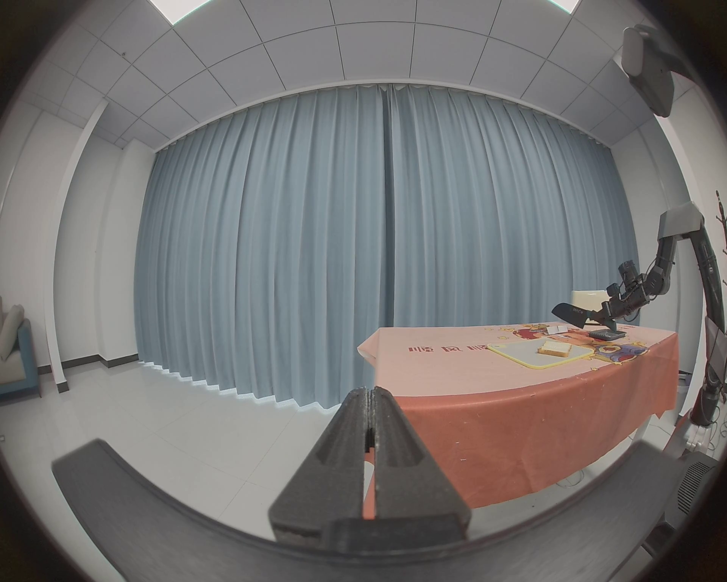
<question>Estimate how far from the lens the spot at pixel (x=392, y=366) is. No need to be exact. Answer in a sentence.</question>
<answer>The picture puts the spot at pixel (x=392, y=366) at a depth of 39 cm.</answer>
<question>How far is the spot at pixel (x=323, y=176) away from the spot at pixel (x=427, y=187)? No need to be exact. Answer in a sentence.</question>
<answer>The segment joining the spot at pixel (x=323, y=176) and the spot at pixel (x=427, y=187) has a length of 76 cm.</answer>
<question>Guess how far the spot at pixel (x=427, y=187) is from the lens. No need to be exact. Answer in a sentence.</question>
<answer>The depth at the spot at pixel (x=427, y=187) is 126 cm.</answer>
